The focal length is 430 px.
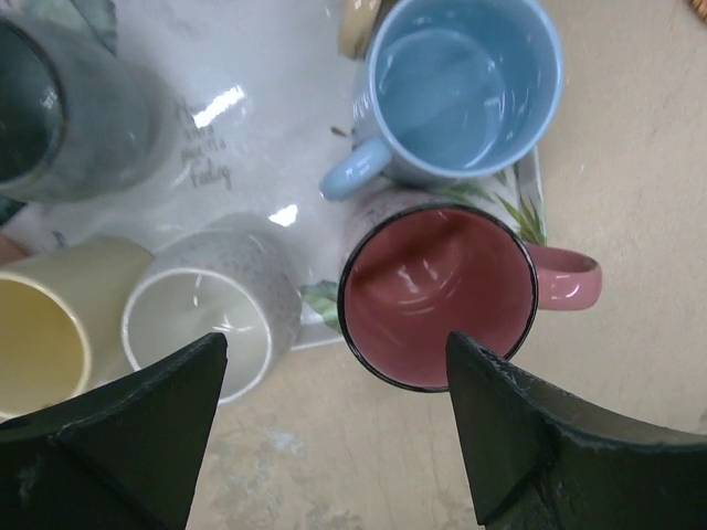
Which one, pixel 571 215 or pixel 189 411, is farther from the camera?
pixel 571 215

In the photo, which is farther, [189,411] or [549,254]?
[549,254]

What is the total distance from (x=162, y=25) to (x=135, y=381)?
25.8 centimetres

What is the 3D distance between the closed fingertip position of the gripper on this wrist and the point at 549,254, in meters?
0.13

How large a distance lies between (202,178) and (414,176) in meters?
0.15

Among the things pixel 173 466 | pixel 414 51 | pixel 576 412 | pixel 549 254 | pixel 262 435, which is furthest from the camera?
pixel 262 435

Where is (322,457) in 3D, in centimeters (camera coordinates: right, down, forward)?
(-2.9, 15.1, 34.1)

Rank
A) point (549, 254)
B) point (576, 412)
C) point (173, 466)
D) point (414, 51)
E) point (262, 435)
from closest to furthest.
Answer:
point (576, 412) → point (173, 466) → point (549, 254) → point (414, 51) → point (262, 435)

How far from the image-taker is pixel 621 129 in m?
0.29

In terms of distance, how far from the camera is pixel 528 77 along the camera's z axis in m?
0.22

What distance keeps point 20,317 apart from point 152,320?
91mm

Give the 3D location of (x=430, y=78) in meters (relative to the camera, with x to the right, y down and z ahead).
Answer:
(0.045, -0.119, 0.267)

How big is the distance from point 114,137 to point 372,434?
26.9 centimetres

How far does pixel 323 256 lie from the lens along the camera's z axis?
0.30 meters

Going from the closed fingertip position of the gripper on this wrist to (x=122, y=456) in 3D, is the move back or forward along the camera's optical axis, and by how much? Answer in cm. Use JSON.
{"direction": "back", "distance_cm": 6.7}

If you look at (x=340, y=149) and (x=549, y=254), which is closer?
(x=549, y=254)

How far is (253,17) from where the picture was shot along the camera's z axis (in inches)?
10.56

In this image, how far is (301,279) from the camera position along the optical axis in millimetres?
303

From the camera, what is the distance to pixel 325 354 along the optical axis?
1.058ft

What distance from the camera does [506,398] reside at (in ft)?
0.29

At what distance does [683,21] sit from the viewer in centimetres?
27.5

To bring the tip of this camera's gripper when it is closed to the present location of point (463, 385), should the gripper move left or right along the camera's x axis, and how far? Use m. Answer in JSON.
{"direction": "right", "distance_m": 0.038}

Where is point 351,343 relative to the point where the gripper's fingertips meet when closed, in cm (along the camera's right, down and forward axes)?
(0.5, 0.7, 3.7)

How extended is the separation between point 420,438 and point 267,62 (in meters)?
0.29

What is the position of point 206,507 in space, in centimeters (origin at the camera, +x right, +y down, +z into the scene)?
(-12.6, 19.7, 35.1)

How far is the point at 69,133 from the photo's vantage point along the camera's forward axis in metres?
0.20

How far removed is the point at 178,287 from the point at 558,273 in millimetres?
202
